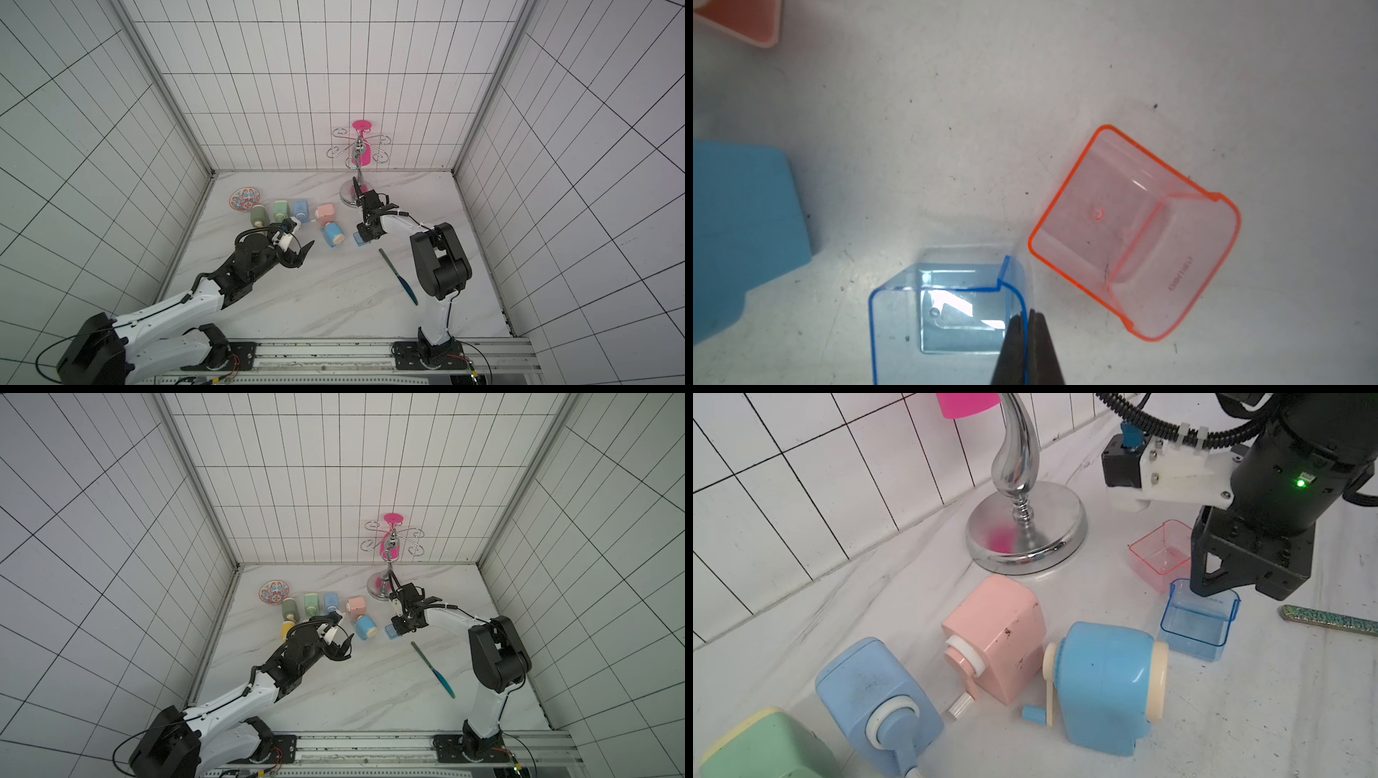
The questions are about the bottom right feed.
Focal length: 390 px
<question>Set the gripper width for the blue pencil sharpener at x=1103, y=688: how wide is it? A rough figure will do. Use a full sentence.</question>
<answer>The blue pencil sharpener at x=1103, y=688 is roughly 0.08 m across.</answer>
